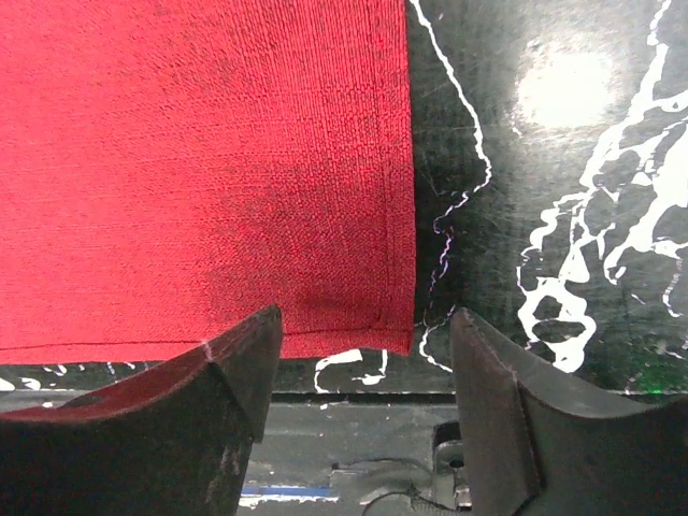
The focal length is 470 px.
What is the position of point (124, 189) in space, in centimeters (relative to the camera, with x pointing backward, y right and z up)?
(-14.8, -6.6, 2.1)

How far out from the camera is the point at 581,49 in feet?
0.353

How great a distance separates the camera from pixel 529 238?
13.6 cm

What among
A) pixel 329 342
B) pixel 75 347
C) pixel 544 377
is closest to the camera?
pixel 544 377

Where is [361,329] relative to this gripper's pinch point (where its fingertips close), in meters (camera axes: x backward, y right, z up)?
(-0.015, 0.000, -0.006)

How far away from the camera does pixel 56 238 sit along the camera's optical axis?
0.162 m

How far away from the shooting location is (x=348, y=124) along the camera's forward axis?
126 millimetres

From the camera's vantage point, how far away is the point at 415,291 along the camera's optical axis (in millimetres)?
153

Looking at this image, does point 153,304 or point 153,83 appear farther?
point 153,304

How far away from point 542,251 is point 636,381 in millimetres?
70

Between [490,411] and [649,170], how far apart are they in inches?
3.29

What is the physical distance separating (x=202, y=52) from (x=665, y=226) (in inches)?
5.39

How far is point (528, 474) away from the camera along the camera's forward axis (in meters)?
0.066

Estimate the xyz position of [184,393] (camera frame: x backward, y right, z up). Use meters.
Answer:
(-0.082, -0.027, -0.023)

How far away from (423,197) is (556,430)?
0.291 ft

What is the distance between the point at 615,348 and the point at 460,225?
0.075 m

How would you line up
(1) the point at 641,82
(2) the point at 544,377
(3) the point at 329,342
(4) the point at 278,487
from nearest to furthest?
(2) the point at 544,377
(1) the point at 641,82
(3) the point at 329,342
(4) the point at 278,487

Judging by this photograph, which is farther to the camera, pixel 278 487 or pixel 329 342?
pixel 278 487

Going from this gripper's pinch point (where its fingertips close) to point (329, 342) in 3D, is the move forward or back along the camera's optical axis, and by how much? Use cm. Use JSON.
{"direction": "forward", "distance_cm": 2.0}

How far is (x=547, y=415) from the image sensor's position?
59 mm

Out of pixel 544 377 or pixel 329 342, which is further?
pixel 329 342

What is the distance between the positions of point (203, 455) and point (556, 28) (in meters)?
0.119

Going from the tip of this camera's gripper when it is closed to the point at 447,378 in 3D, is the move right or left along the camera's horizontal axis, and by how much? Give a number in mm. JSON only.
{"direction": "right", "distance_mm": 33}

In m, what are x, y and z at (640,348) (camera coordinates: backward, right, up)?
(-0.153, 0.103, -0.032)

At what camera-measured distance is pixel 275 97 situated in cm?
12.6

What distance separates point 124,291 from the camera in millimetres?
171

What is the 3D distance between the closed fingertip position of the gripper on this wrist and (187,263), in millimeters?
61
